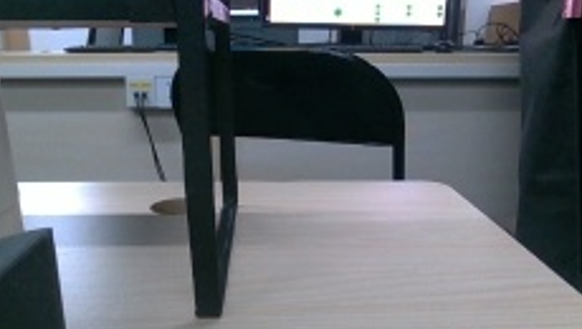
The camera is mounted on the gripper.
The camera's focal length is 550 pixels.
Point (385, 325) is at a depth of 0.216 meters.
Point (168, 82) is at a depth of 1.579 meters.
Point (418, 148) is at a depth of 1.540 meters.
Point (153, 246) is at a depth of 0.304 meters.
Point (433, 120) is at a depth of 1.530 meters.
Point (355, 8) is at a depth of 1.841 meters.
